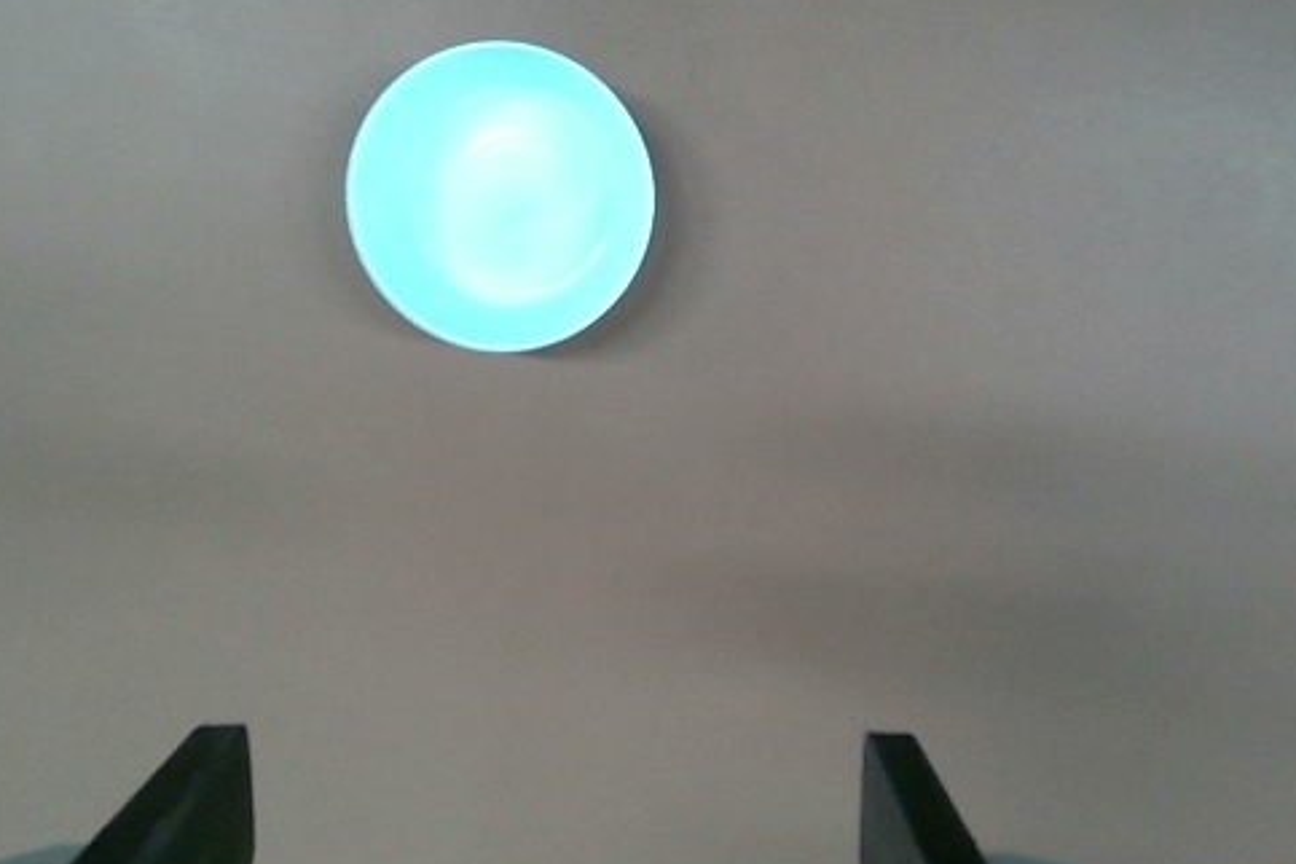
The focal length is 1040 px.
Operator: Judging by the image, how wide do you think the blue bowl is?
Robot: 5 inches
